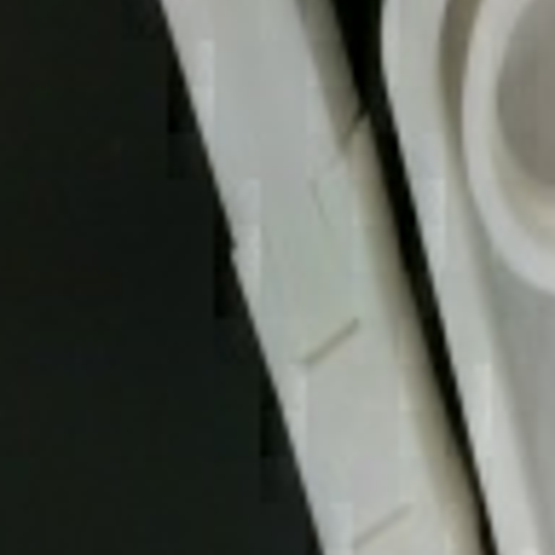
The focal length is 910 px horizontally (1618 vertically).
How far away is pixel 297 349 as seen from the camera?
15.4 centimetres

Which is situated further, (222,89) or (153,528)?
(153,528)

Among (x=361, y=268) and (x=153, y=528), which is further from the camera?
(x=153, y=528)

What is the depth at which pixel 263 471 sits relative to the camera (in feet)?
0.616

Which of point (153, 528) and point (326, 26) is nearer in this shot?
point (326, 26)

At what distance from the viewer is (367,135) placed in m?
0.171

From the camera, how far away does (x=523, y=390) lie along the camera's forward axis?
172 mm

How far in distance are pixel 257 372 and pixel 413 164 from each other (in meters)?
0.052

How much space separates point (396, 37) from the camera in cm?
14.2

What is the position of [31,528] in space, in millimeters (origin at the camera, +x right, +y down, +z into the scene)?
(-53, 31, 201)

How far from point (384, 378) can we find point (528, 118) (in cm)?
4.0

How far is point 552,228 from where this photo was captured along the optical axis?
0.150 m

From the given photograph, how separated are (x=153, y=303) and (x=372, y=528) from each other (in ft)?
0.186

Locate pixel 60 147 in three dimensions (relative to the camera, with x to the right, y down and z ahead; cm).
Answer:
(-4.4, -1.5, 18.7)

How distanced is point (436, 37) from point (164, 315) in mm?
71

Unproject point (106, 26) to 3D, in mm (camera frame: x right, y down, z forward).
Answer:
(-34, -28, 182)

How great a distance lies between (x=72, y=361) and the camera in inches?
7.62

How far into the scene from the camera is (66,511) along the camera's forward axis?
199mm

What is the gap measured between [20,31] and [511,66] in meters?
0.097

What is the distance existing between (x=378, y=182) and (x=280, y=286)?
0.027 metres

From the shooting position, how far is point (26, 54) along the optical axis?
18.6 cm
